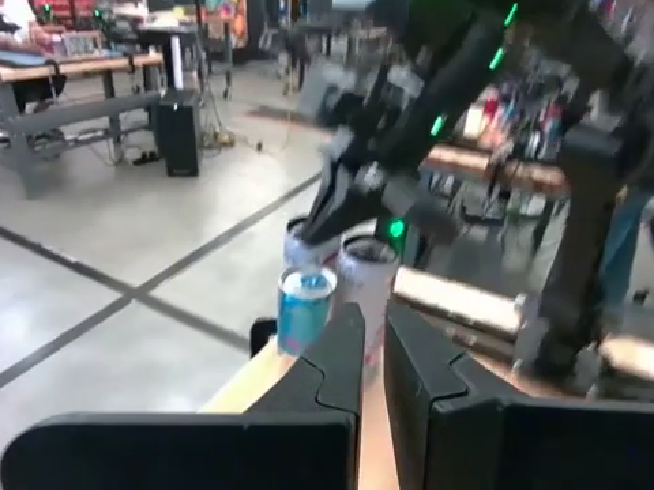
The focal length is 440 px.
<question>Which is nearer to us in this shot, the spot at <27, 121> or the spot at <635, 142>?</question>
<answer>the spot at <635, 142></answer>
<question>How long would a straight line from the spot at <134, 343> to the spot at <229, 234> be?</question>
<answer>approximately 1.01 metres</answer>
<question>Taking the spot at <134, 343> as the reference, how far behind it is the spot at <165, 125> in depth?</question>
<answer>approximately 1.43 metres</answer>
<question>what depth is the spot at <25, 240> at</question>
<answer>approximately 2.49 metres</answer>
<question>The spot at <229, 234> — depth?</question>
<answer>approximately 2.71 metres</answer>
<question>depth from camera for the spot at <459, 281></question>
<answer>approximately 2.35 metres</answer>
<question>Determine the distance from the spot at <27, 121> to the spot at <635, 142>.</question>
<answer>approximately 3.28 metres</answer>
